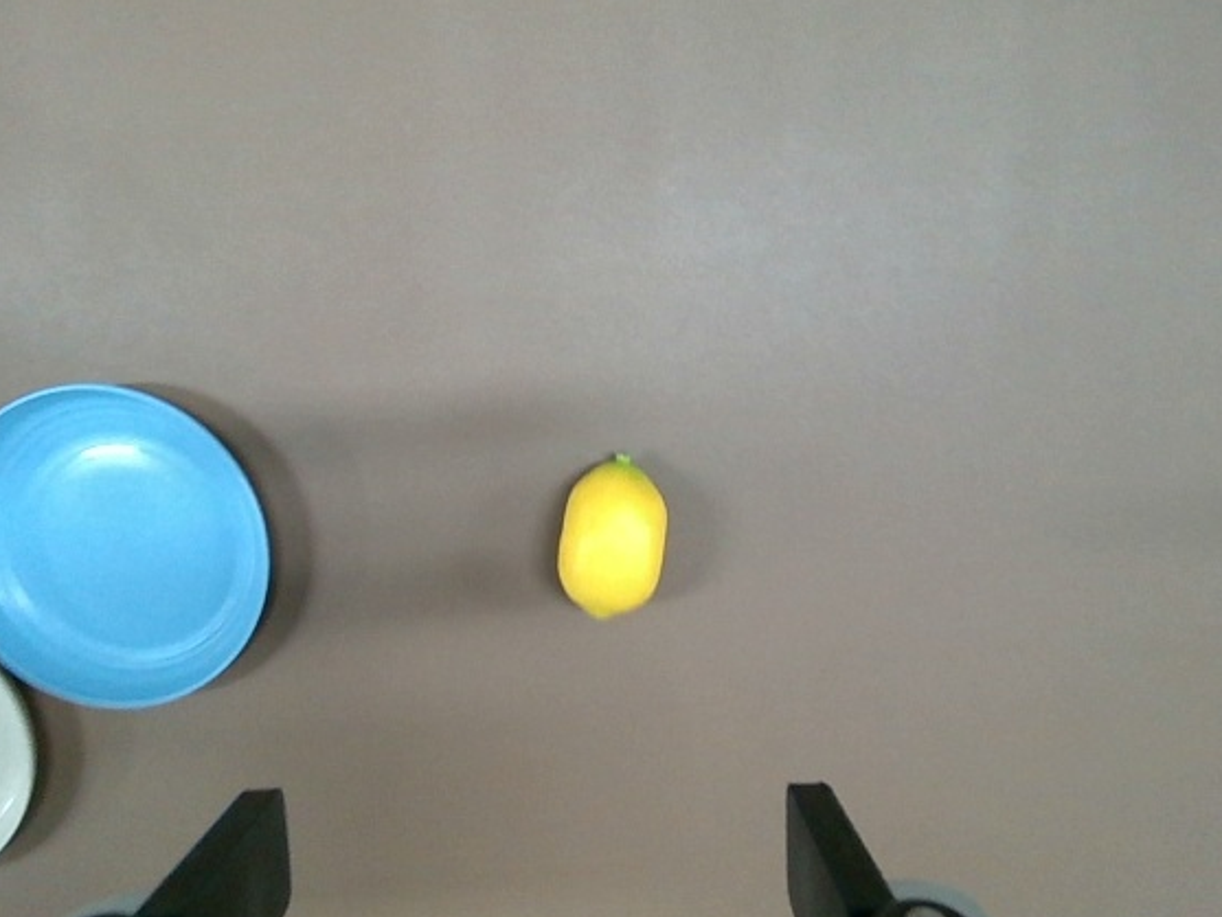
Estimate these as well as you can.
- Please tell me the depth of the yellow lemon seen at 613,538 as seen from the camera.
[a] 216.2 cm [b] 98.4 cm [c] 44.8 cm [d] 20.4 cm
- [c]
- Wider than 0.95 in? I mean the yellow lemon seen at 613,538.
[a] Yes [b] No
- [a]
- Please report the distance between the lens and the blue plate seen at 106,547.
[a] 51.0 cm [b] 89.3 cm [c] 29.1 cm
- [a]
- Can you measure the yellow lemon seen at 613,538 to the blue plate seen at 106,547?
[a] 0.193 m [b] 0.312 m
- [b]
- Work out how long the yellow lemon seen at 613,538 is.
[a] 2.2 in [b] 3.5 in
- [b]
